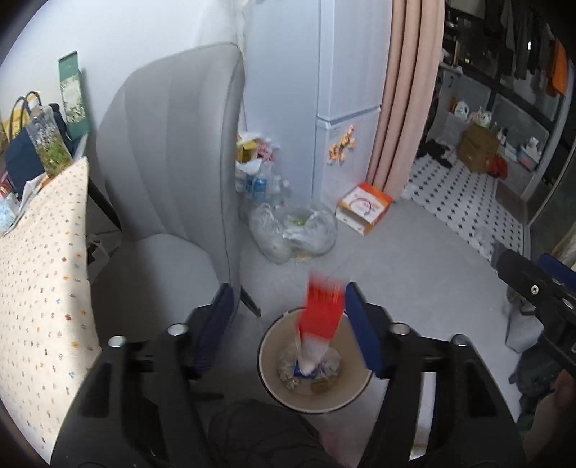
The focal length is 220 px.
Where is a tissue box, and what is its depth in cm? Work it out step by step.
Position in the image: (364, 205)
Opposite edges: (345, 195), (380, 219)
Apparent size = sqrt((380 - 345)^2 + (219 - 195)^2) = 42 px
True size: about 22.2 cm
Depth = focal length * true size / apparent size = 220 * 22.2 / 42 = 116.3 cm
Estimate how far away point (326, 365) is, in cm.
55.6
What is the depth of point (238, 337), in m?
0.795
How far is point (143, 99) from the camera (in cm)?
36.0
